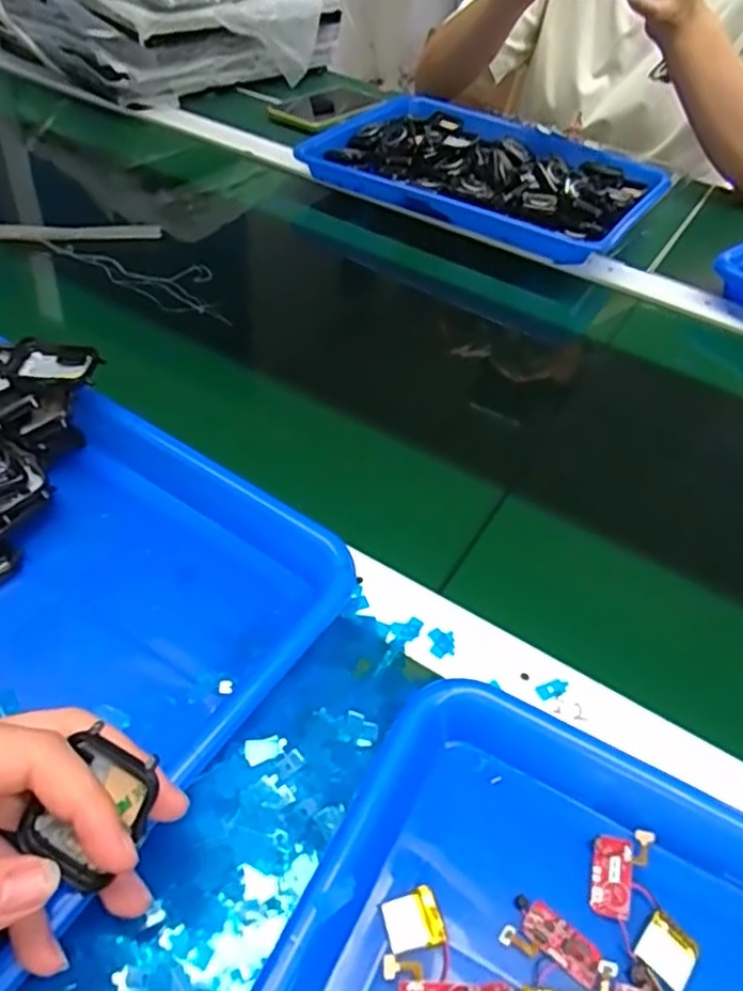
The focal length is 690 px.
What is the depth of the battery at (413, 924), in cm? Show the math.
Endpoints: (417, 886), (433, 948)
Real size ≈ 2.4 cm
Apparent size = √((433 − 417)² + (948 − 886)²) = 64 px
Depth = focal length × real size ÷ apparent size = 690 × 2.4 ÷ 64 = 25.9 cm
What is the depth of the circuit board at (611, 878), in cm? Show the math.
Endpoints: (613, 836), (609, 919)
Real size ≈ 3.4 cm
Apparent size = √((613 − 609)² + (919 − 836)²) = 83 px
Depth = focal length × real size ÷ apparent size = 690 × 3.4 ÷ 83 = 28.3 cm
